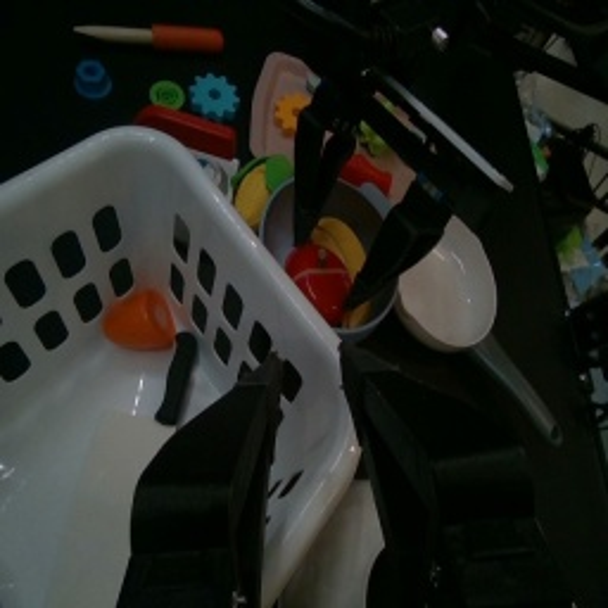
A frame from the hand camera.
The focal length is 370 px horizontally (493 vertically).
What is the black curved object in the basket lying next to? It is lying next to an orange object.
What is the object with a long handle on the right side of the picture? It is a pan with a pale inside and a grey handle.
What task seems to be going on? Robot grippers handling toy kitchen items
Is point <471, 314> or the white basket at <98, 179> the nearer one? That would be the white basket at <98, 179>.
